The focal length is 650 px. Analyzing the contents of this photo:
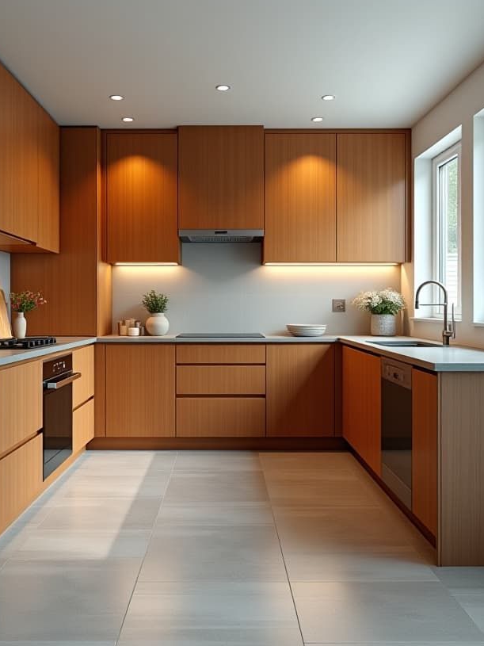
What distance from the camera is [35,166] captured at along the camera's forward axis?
4.22 metres

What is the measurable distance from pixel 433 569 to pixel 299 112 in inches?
126

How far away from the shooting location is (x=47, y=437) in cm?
353

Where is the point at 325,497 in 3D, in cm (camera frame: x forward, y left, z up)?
(362, -46, -97)

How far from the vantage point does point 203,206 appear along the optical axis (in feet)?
16.3

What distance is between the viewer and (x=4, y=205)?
141 inches

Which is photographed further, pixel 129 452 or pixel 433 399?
pixel 129 452

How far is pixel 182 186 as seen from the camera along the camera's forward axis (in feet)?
16.3

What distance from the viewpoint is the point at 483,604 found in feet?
7.50

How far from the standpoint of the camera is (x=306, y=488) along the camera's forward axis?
3.79m

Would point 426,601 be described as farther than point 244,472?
No

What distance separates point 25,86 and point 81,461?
247cm

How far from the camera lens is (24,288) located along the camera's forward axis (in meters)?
4.88

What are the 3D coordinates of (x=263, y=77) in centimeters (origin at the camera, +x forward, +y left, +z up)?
(389, -13, 147)

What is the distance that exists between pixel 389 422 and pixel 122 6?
244cm

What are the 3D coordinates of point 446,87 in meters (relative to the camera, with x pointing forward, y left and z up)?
(4.09, -1.27, 1.46)

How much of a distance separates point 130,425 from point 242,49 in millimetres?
2692

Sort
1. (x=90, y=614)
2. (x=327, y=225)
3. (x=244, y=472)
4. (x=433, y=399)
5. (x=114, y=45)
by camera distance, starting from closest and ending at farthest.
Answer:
(x=90, y=614), (x=433, y=399), (x=114, y=45), (x=244, y=472), (x=327, y=225)

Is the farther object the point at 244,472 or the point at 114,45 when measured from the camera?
the point at 244,472

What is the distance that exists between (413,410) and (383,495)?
879 millimetres

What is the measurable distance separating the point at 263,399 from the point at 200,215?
4.82ft

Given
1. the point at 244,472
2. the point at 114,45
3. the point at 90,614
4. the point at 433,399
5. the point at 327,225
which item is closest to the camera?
the point at 90,614

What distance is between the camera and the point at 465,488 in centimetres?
266
